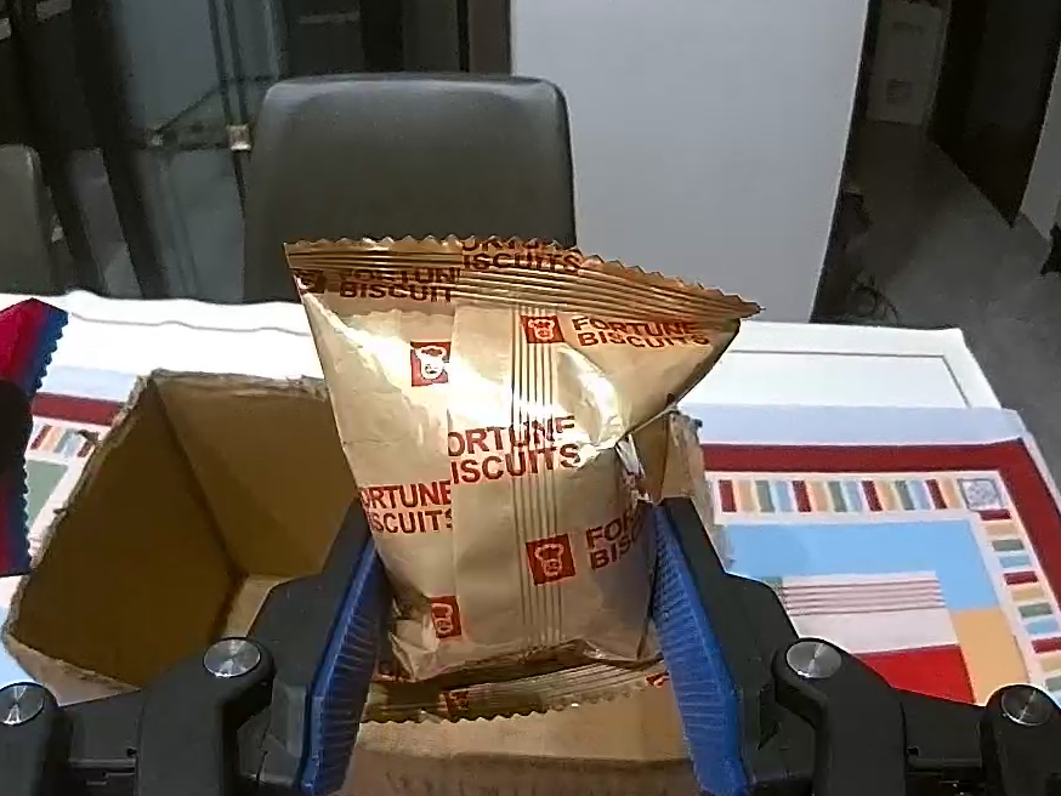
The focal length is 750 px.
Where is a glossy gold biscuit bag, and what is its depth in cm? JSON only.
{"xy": [492, 375], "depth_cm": 9.7}
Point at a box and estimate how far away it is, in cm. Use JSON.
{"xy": [215, 489], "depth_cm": 33.7}
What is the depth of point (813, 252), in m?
1.338
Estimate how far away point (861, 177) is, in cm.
258.5
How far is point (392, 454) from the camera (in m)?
0.097
